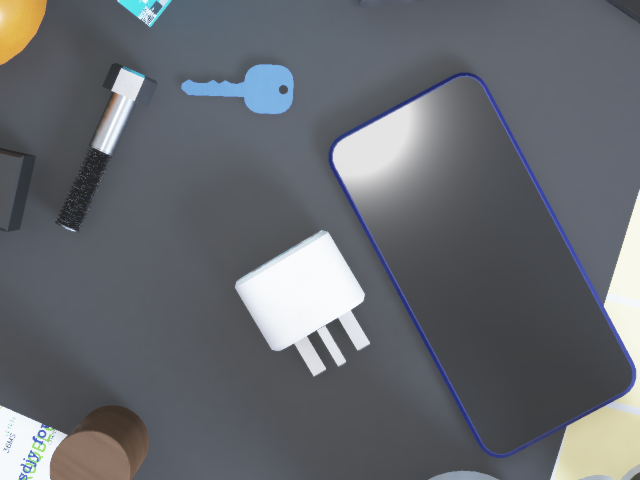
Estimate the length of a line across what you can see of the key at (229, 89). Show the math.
True size ≈ 4.8 cm
Endpoints: (182, 89), (292, 89)
Apparent size = 292 - 182 = 110 px
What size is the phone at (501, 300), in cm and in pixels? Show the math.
True size ≈ 15.7 cm
Endpoints: (397, 105), (567, 425)
Apparent size = sqrt((567 - 397)^2 + (425 - 105)^2) = 362 px
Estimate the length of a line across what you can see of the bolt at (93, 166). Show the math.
True size ≈ 7.4 cm
Endpoints: (66, 228), (135, 72)
Apparent size = sqrt((135 - 66)^2 + (228 - 72)^2) = 171 px
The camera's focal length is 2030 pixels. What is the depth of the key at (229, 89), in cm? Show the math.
Distance = focal length * true size / apparent size = 2030 * 4.8 / 110 = 88.6 cm
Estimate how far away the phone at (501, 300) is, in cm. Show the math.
Distance = focal length * true size / apparent size = 2030 * 15.7 / 362 = 88.0 cm
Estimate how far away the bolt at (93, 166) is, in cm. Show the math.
Distance = focal length * true size / apparent size = 2030 * 7.4 / 171 = 87.8 cm
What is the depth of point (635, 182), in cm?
88.3
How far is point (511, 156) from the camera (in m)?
0.874
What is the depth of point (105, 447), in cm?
80.1
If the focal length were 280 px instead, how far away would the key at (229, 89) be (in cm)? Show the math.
Distance = focal length * true size / apparent size = 280 * 4.8 / 110 = 12.2 cm
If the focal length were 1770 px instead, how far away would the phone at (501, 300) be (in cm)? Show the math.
Distance = focal length * true size / apparent size = 1770 * 15.7 / 362 = 76.8 cm
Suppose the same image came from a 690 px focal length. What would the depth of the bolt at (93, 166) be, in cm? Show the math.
Distance = focal length * true size / apparent size = 690 * 7.4 / 171 = 29.9 cm
